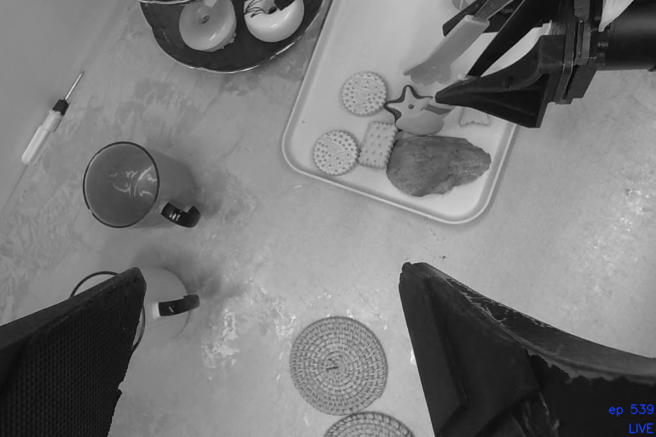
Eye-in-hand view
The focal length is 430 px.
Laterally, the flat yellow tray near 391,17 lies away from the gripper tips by 10.6 centimeters right.
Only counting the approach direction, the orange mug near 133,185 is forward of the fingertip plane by 25.2 centimeters.
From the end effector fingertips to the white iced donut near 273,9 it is 40.1 centimeters.
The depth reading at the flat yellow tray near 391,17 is 46.3 centimeters.
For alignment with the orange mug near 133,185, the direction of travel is left.
